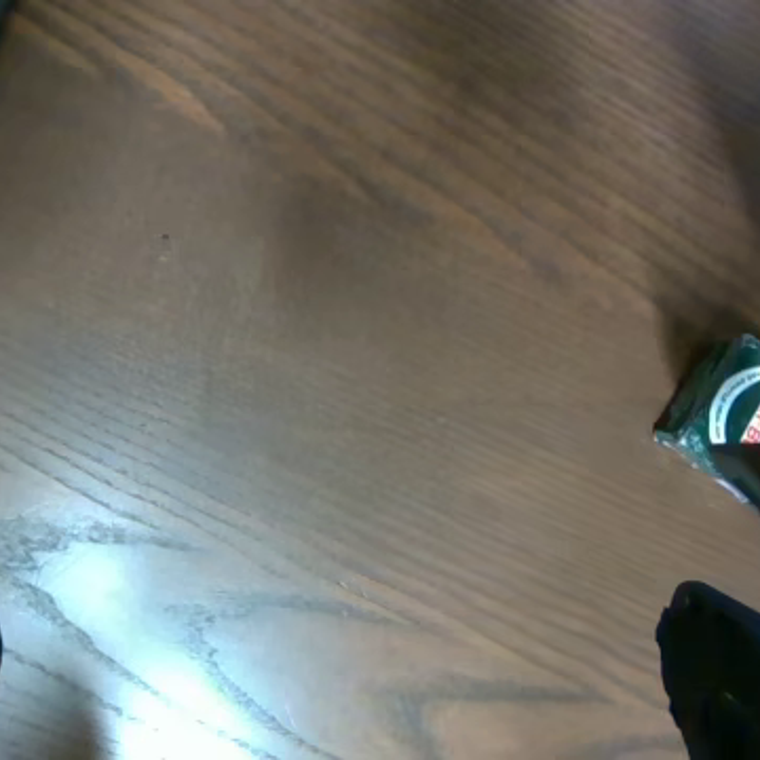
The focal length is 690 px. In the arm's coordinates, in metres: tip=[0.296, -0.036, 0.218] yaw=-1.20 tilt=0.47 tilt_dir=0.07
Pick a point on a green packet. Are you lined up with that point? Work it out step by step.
Green packet: at (748, 400)
Where the gripper would land: (248, 448)
Error right in the picture ≈ 0.235 m
Error up in the picture ≈ 0.025 m
Picture right, in the arm's axes = (cos(yaw), sin(yaw)) = (cos(-1.20), sin(-1.20)) = (0.362, -0.932)
Picture up, in the arm's axes = (-sin(yaw), cos(yaw)) = (0.932, 0.362)
Move = error right × picture right + error up × picture up = 0.235 × (0.362, -0.932) + 0.025 × (0.932, 0.362) = (0.108, -0.210) m
New position = tip + move = (0.296, -0.036) + (0.108, -0.210) = (0.404, -0.246) m
Length of the move = √(0.108² + (-0.210)²) = 0.236 m
Lined up (within 0.02 m)? 0.236 ≥ 0.02, so no
